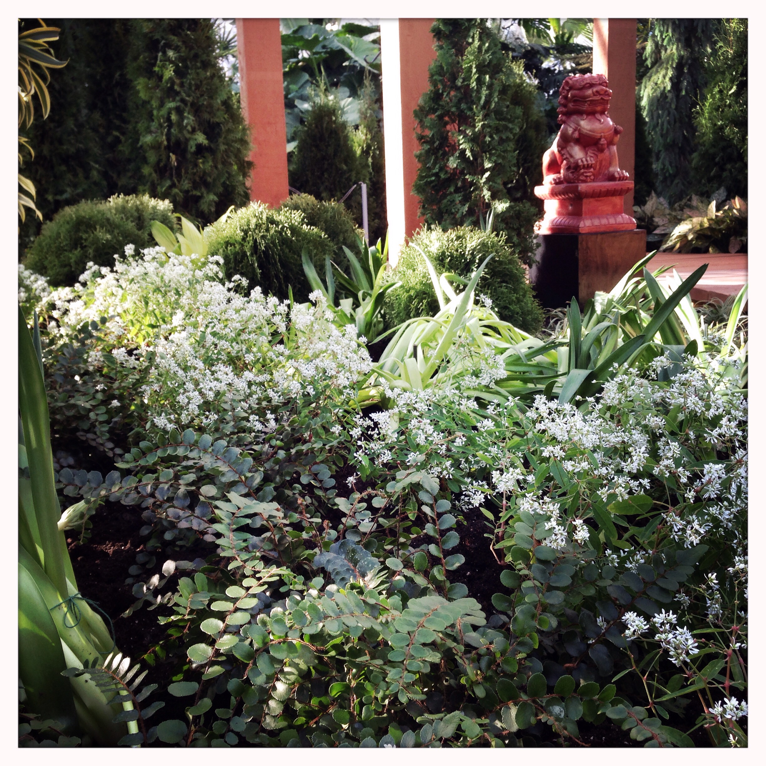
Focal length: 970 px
Before I go further, how long is the red foo dog statue in feet? Number only.

2

What would you say the width of the red foo dog statue is in feet? Number only.

1

How far does the camera sit from the evergreen arborvitae tree at pixel <479, 135> in feet? Number only.

13

Of the two, the thin metal stake and the red foo dog statue, which one is farther back?

thin metal stake

Is the breadth of the evergreen arborvitae tree at pixel <479, 135> smaller than 0.9 feet? (Y/N)

N

